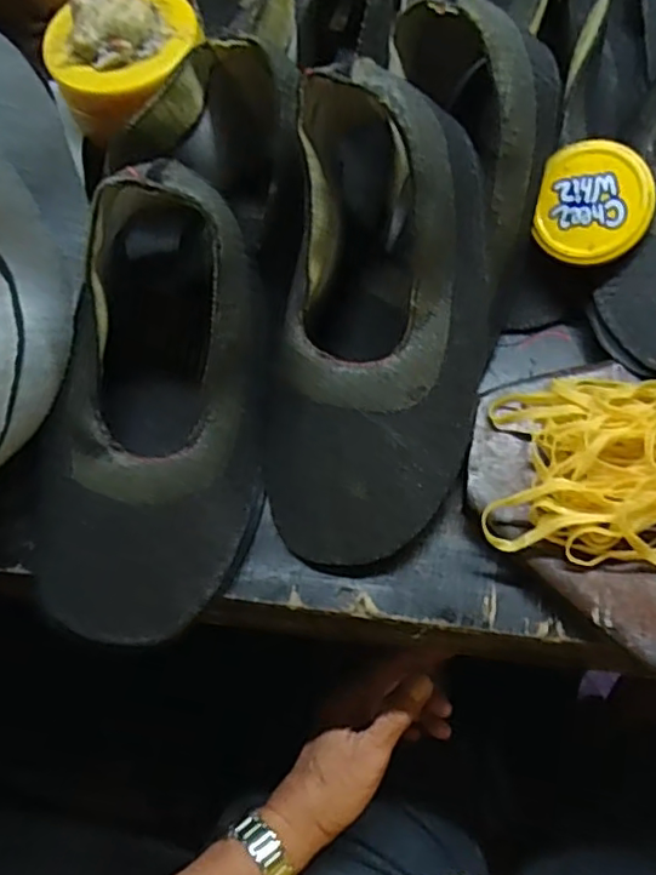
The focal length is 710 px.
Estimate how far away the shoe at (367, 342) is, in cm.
37.8
